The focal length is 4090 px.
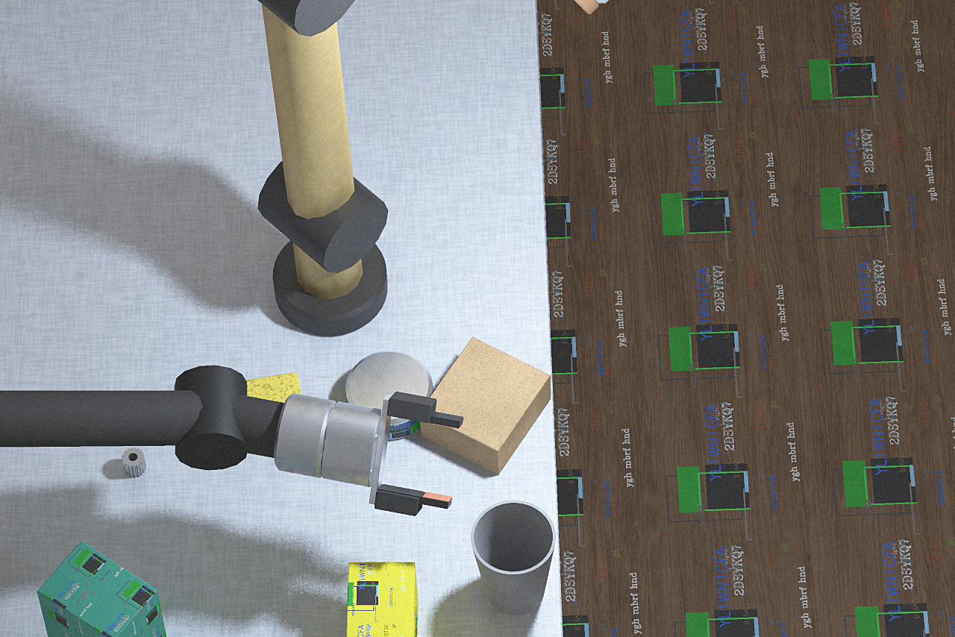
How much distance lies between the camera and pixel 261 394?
3974mm

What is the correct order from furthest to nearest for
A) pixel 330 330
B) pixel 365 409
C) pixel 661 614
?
pixel 661 614, pixel 330 330, pixel 365 409

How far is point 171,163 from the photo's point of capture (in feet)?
13.661

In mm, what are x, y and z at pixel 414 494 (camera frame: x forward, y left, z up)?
(3782, 58, -163)

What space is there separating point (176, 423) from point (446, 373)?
36.0 centimetres

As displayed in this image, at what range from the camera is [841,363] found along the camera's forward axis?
4.953 m

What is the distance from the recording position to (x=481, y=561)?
3790mm

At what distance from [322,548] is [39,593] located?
1.061 ft

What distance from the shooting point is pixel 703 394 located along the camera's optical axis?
4934mm

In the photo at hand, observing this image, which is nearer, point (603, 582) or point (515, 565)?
point (515, 565)

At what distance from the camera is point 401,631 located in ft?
12.402

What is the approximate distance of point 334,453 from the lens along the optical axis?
3764mm

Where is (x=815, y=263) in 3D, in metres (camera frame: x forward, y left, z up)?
(5.031, -0.416, 0.067)

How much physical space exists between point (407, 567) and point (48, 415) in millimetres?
375

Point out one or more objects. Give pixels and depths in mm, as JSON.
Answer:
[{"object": "cup", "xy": [513, 554], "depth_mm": 3885}, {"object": "gear", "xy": [133, 462], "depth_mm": 3950}]

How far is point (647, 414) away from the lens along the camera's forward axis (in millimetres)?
4921

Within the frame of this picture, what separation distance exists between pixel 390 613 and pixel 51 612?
1.030 feet

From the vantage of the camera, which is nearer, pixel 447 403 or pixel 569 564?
pixel 447 403
